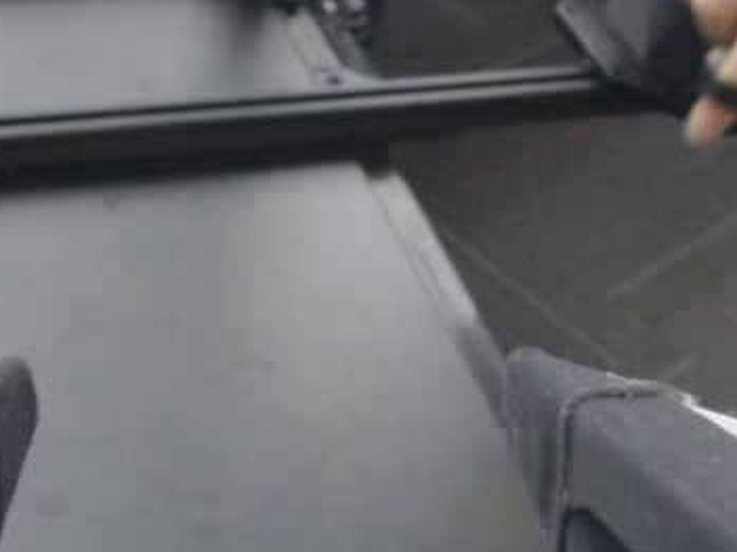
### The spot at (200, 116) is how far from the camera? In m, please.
About 0.596 m from the camera.

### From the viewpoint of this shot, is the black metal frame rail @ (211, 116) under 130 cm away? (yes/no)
Yes.

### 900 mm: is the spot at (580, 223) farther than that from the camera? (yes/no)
Yes.

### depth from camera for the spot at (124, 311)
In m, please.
That's 0.524 m.

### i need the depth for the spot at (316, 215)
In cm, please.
Roughly 58.5 cm.

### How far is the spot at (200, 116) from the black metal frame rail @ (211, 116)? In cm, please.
About 0.5 cm apart.

